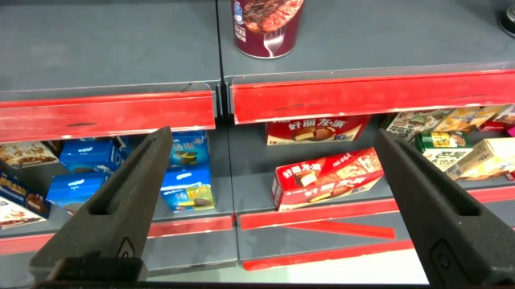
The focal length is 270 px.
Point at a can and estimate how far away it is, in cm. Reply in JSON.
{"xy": [265, 18], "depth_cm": 21.8}
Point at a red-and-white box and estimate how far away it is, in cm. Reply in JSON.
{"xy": [311, 181], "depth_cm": 47.1}
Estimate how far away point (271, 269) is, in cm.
81.9
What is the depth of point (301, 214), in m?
0.550
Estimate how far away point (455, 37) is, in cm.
28.0
